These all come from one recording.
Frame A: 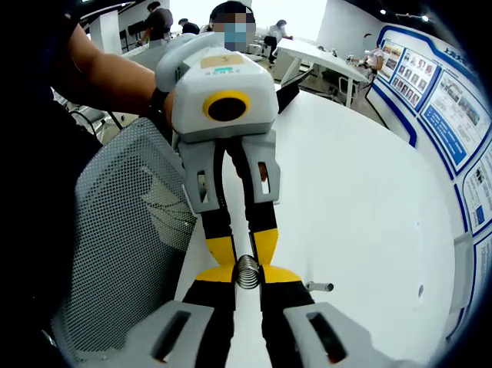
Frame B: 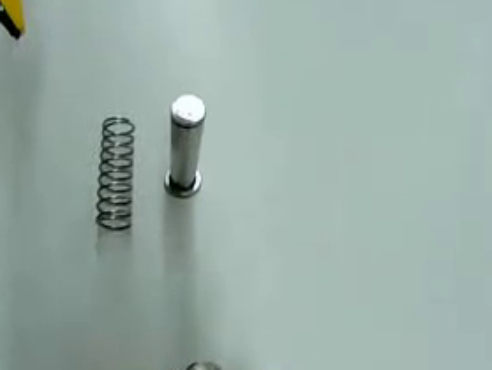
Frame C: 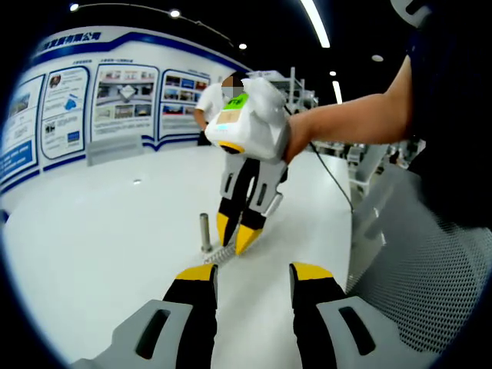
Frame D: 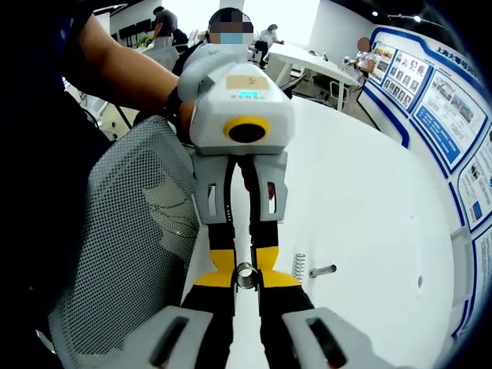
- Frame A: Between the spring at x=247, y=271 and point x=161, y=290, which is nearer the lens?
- the spring at x=247, y=271
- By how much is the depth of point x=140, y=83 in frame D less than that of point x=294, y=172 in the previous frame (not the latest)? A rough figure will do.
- 53 centimetres
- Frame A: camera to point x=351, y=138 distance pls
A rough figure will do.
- 40 centimetres
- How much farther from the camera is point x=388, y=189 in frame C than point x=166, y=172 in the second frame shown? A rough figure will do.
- 8 centimetres
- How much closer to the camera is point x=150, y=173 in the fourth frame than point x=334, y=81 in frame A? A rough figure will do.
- 144 centimetres
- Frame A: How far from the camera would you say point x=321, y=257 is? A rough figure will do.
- 23 centimetres
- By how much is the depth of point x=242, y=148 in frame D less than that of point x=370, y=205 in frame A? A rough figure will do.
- 16 centimetres
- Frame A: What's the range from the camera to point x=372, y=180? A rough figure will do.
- 33 centimetres
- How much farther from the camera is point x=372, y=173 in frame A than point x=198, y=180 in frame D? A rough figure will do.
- 21 centimetres
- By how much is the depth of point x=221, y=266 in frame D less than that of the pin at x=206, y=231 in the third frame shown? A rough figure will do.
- 7 centimetres
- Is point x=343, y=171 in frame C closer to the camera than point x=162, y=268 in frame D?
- no
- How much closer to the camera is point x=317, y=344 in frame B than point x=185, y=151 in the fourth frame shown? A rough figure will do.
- 9 centimetres
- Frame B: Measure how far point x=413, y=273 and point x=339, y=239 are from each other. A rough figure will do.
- 5 centimetres
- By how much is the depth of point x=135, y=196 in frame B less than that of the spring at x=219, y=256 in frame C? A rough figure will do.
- 3 centimetres
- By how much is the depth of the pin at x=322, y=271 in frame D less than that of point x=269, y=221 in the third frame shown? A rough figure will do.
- 11 centimetres
